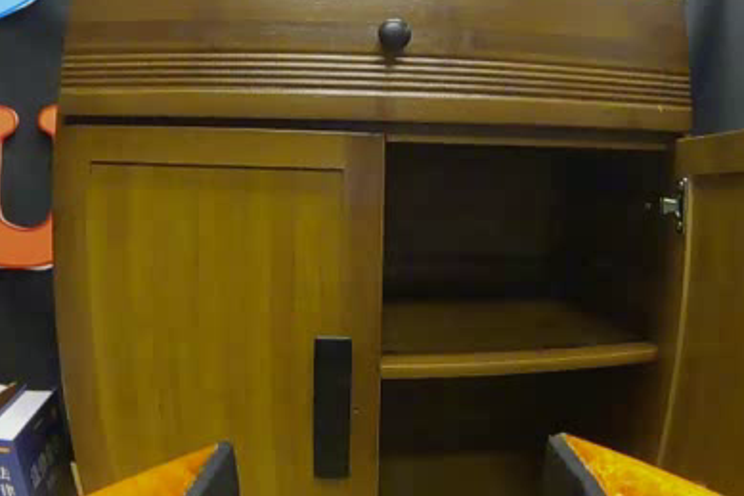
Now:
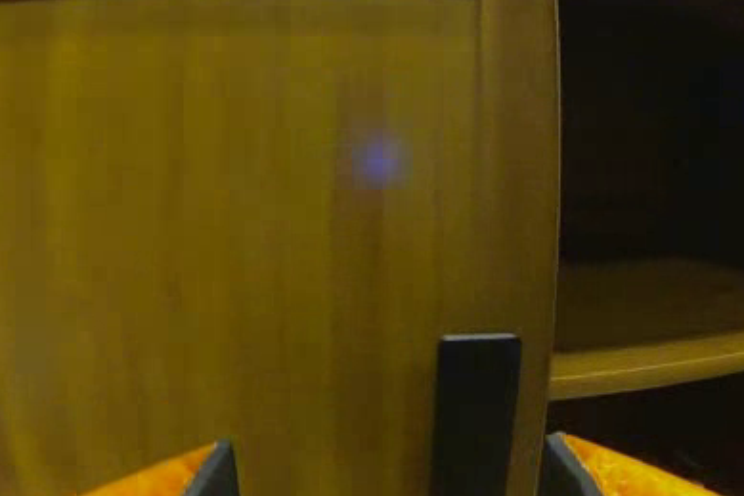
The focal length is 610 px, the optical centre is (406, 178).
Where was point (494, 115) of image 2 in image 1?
[346, 233]
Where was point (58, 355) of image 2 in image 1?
[130, 344]
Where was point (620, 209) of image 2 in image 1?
[504, 262]
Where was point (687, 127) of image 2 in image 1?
[559, 201]
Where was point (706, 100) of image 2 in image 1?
[570, 183]
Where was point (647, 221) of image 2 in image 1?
[526, 271]
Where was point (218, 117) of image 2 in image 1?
[214, 232]
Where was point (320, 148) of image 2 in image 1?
[262, 248]
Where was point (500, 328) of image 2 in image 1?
[350, 337]
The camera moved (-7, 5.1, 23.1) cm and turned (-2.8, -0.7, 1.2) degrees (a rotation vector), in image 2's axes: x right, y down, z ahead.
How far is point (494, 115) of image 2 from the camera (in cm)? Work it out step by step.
Same point in image 1: (346, 233)
Lens distortion: too large to triangulate
Depth by eye ≈ 21.9 cm
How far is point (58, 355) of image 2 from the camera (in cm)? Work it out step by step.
Same point in image 1: (130, 344)
Lens distortion: too large to triangulate
Depth by eye ≈ 20.0 cm
